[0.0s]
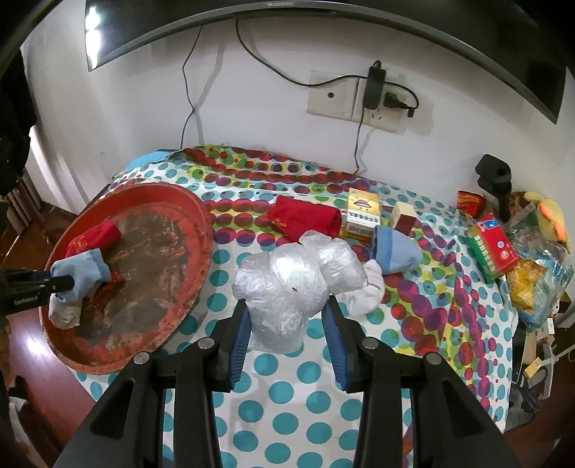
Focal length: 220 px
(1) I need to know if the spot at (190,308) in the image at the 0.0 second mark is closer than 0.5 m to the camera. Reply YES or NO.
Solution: YES
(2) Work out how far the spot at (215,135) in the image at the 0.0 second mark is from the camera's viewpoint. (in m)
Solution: The range from the camera to the spot at (215,135) in the image at the 0.0 second mark is 0.439 m.
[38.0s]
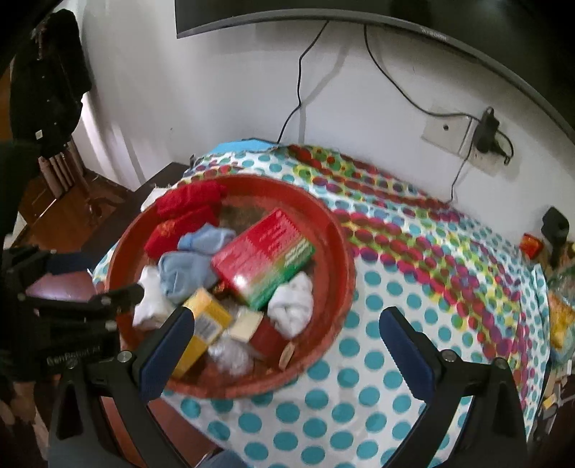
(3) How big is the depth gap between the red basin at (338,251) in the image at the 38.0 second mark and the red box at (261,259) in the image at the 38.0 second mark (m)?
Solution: How much farther the red basin at (338,251) in the image at the 38.0 second mark is than the red box at (261,259) in the image at the 38.0 second mark from the camera: 0.037 m.
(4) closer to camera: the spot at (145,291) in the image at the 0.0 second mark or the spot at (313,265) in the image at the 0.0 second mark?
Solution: Of the spot at (145,291) in the image at the 0.0 second mark and the spot at (313,265) in the image at the 0.0 second mark, the shallower in depth is the spot at (313,265) in the image at the 0.0 second mark.
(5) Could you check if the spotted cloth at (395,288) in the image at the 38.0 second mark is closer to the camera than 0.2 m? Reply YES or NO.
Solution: NO
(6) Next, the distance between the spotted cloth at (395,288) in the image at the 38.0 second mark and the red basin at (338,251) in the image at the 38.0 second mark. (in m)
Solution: The straight-line distance between the spotted cloth at (395,288) in the image at the 38.0 second mark and the red basin at (338,251) in the image at the 38.0 second mark is 0.095 m.
